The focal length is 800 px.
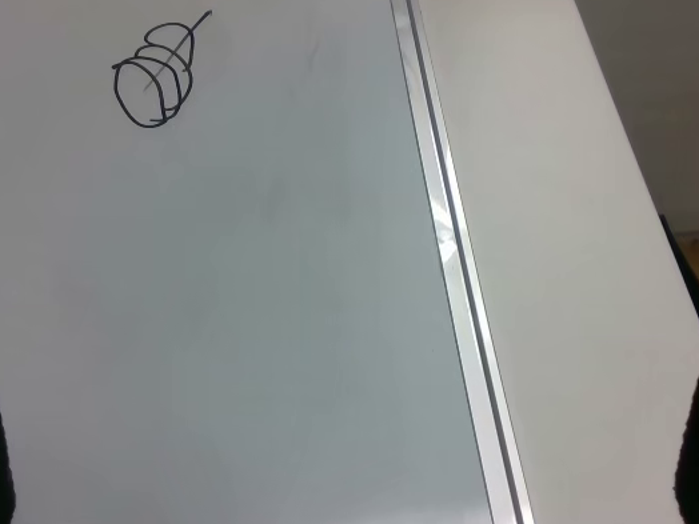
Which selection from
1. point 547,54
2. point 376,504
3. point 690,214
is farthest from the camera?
point 690,214

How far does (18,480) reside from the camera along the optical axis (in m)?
0.352

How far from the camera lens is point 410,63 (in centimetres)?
48.3

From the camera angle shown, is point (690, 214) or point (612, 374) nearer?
point (612, 374)

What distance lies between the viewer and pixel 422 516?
347mm

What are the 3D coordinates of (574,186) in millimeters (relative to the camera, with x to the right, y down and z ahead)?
(123, -42, 446)

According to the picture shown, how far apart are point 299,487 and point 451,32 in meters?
0.300

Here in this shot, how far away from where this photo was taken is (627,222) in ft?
1.426

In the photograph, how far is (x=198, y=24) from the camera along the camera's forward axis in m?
0.494

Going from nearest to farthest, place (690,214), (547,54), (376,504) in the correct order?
(376,504) < (547,54) < (690,214)

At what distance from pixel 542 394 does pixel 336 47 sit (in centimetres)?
24.0

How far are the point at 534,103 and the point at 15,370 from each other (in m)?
0.319

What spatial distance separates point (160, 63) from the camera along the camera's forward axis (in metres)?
0.476

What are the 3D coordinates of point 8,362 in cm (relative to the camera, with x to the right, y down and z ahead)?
(-16.3, 4.8, 38.1)

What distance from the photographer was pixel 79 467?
35.5cm

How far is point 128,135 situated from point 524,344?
24.3 centimetres

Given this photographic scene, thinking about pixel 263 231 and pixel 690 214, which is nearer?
pixel 263 231

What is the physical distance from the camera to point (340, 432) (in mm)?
367

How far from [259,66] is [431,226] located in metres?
0.146

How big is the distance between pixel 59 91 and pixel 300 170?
0.150 meters

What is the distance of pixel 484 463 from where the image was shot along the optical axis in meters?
0.363

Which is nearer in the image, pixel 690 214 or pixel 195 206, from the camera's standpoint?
pixel 195 206

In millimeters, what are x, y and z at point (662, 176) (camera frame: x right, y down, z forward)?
(352, -96, 926)
